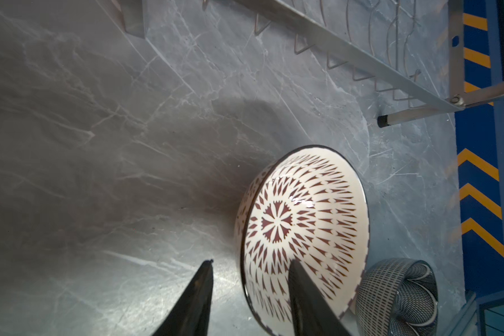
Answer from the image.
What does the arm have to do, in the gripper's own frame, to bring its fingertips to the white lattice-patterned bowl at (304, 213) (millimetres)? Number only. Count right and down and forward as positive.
[+47, +28, +72]
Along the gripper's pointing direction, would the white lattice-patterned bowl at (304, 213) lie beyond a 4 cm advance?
yes
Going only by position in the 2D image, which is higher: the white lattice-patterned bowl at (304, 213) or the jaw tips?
the white lattice-patterned bowl at (304, 213)
